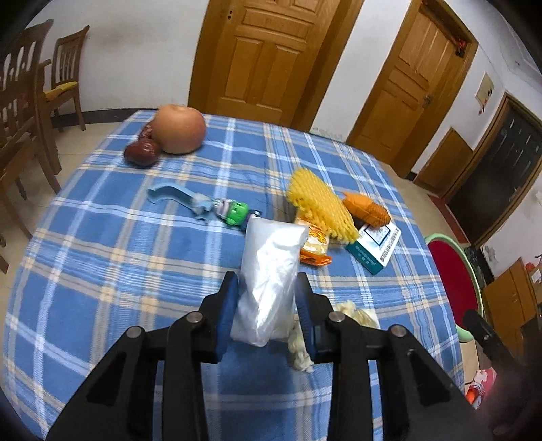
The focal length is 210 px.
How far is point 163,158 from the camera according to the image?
237 millimetres

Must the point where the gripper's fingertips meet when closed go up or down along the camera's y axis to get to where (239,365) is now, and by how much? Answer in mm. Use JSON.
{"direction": "down", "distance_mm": 63}

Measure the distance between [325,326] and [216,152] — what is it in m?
0.261

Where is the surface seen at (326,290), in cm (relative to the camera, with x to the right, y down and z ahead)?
(5.3, 6.1, 18.0)

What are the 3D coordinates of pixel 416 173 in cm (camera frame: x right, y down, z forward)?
(174.8, -59.9, 196.7)

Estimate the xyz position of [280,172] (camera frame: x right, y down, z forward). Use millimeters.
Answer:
(17, -72, 281)

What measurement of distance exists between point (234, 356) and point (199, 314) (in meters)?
0.075

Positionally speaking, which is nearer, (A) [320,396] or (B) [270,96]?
(A) [320,396]

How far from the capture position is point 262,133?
346mm

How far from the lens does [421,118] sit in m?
1.577

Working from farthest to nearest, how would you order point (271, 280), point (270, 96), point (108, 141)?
point (270, 96)
point (108, 141)
point (271, 280)

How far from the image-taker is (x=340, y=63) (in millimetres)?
1097

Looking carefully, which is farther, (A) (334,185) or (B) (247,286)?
(A) (334,185)

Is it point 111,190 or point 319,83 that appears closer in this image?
point 111,190

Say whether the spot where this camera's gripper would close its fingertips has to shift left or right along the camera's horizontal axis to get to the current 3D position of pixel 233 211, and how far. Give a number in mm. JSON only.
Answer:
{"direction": "left", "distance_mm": 32}

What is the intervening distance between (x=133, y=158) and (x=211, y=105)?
1.616 metres

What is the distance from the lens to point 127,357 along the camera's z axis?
46 mm

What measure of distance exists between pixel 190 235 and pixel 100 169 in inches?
6.55

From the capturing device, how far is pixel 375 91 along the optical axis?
4.163ft

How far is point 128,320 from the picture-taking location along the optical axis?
11.5 cm

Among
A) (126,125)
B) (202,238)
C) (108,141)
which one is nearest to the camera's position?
(202,238)

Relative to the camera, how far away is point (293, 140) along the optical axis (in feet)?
1.181

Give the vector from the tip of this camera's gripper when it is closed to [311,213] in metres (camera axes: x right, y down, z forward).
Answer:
(0.040, -0.045, 0.060)

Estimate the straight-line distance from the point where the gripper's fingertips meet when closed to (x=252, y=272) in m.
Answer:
0.032

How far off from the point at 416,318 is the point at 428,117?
2.346m

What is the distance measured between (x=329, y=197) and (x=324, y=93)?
1483mm

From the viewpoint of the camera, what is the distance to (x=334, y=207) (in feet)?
0.663
